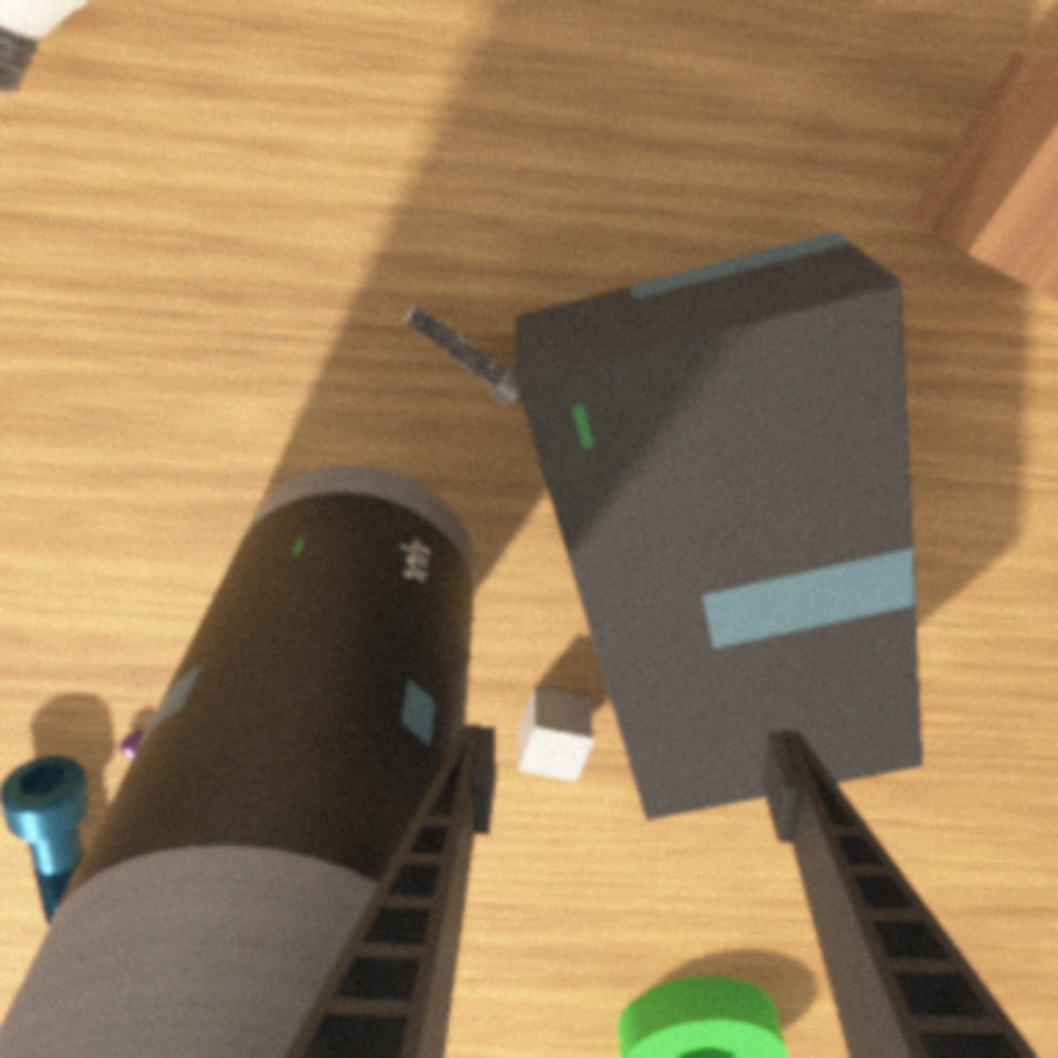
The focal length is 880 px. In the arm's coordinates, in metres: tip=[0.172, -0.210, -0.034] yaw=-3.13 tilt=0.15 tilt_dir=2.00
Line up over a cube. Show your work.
Cube: at (555, 734)
Spot straight below the gripper: (599, 549)
Offset right in the image ≈ -0.010 m
Offset up in the image ≈ -0.084 m
Image right, in the arm's axes = (cos(yaw), sin(yaw)) = (cos(-3.13), sin(-3.13)) = (-1.000, -0.012)
Image up, in the arm's axes = (-sin(yaw), cos(yaw)) = (0.012, -1.000)
Move = offset right · image right + offset up · image up = -0.010 · (-1.000, -0.012) + (-0.084) · (0.012, -1.000) = (0.009, 0.084) m
Goal = tip + move = (0.172, -0.210) + (0.009, 0.084) = (0.181, -0.126) m
Length of the move = √(0.009² + 0.084²) = 0.084 m
Already lined up (within 0.02 m)? 0.084 ≥ 0.02, so no
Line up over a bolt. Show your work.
Bolt: at (467, 354)
Spot straight below the gripper: (599, 549)
Offset right in the image ≈ -0.032 m
Offset up in the image ≈ 0.034 m
Image right, in the arm's axes = (cos(yaw), sin(yaw)) = (cos(-3.13), sin(-3.13)) = (-1.000, -0.012)
Image up, in the arm's axes = (-sin(yaw), cos(yaw)) = (0.012, -1.000)
Move = offset right · image right + offset up · image up = -0.032 · (-1.000, -0.012) + 0.034 · (0.012, -1.000) = (0.032, -0.034) m
Goal = tip + move = (0.172, -0.210) + (0.032, -0.034) = (0.204, -0.244) m
Length of the move = √(0.032² + (-0.034)²) = 0.047 m
Already lined up (within 0.02 m)? 0.047 ≥ 0.02, so no
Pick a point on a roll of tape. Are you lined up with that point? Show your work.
Roll of tape: at (701, 1020)
Spot straight below the gripper: (599, 549)
Offset right in the image ≈ 0.049 m
Offset up in the image ≈ -0.246 m
Image right, in the arm's axes = (cos(yaw), sin(yaw)) = (cos(-3.13), sin(-3.13)) = (-1.000, -0.012)
Image up, in the arm's axes = (-sin(yaw), cos(yaw)) = (0.012, -1.000)
Move = offset right · image right + offset up · image up = 0.049 · (-1.000, -0.012) + (-0.246) · (0.012, -1.000) = (-0.052, 0.245) m
Goal = tip + move = (0.172, -0.210) + (-0.052, 0.245) = (0.120, 0.035) m
Length of the move = √((-0.052)² + 0.245²) = 0.250 m
Lined up (within 0.02 m)? 0.250 ≥ 0.02, so no
